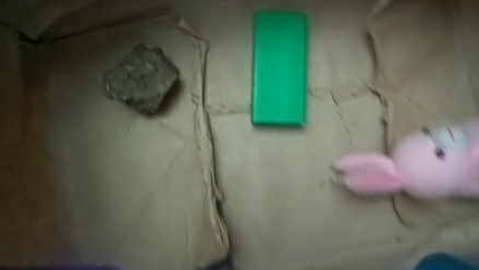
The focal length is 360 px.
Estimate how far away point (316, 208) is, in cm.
20.6
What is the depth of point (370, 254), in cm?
20.4
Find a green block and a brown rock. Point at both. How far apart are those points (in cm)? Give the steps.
Green block: at (278, 69), depth: about 19.9 cm
Brown rock: at (140, 78), depth: about 19.5 cm
Gap across the image: about 7.5 cm
Depth gap = 19.9 - 19.5 = 0.4 cm
Straight-line distance = sqrt(gap across the image^2 + depth gap^2) = sqrt(7.5^2 + 0.4^2) = 7.5 cm
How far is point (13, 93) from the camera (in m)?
0.188
